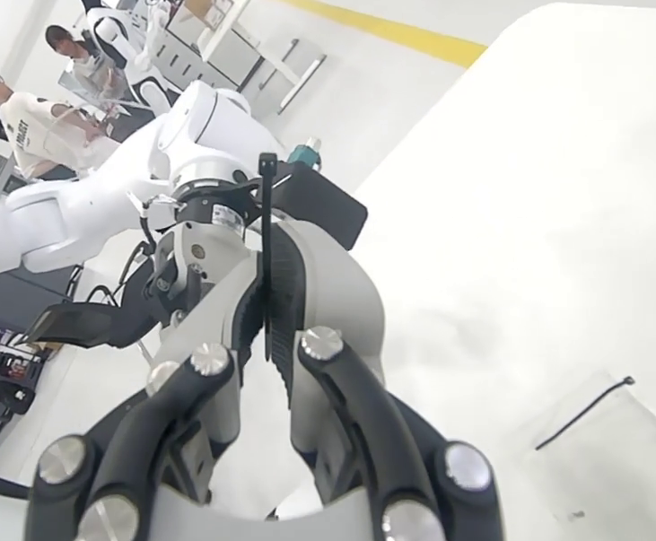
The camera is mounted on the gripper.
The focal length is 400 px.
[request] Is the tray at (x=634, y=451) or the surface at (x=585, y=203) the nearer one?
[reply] the tray at (x=634, y=451)
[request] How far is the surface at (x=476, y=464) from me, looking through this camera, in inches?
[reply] 3.0 inches
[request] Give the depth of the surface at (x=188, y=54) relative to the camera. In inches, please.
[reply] 123.5 inches
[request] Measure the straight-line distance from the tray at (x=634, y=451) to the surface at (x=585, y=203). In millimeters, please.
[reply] 215 millimeters
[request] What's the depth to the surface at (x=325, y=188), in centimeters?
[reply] 23.9 centimeters
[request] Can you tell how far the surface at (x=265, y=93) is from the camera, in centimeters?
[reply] 302.4 centimeters
